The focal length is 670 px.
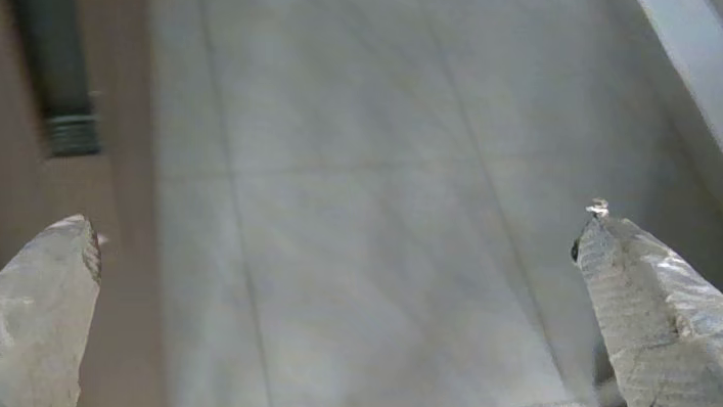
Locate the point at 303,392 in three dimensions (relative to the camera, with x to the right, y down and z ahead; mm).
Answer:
(-111, 354, 1216)

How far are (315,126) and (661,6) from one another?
967mm

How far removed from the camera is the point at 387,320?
1.331 m

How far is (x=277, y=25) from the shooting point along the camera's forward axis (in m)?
1.651

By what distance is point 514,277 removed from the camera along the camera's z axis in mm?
1453

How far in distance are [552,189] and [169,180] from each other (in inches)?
34.15

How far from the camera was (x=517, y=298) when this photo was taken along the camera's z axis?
142.9cm

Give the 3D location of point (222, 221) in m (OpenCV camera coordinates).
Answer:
(-0.288, 0.037, 1.348)

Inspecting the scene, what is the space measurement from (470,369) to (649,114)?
88.2 centimetres

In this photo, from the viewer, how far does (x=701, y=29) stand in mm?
1727

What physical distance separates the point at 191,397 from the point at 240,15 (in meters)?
0.935

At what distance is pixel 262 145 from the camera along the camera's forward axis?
1.464 metres

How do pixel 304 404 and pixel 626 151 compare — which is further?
pixel 626 151

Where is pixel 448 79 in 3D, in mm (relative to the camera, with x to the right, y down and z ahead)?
(203, -298, 1695)

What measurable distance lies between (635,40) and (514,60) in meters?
0.373

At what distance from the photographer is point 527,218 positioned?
1541 mm

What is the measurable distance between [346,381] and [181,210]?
480 mm

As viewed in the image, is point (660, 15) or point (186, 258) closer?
point (186, 258)

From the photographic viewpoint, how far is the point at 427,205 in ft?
4.901

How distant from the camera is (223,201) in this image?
1373 mm
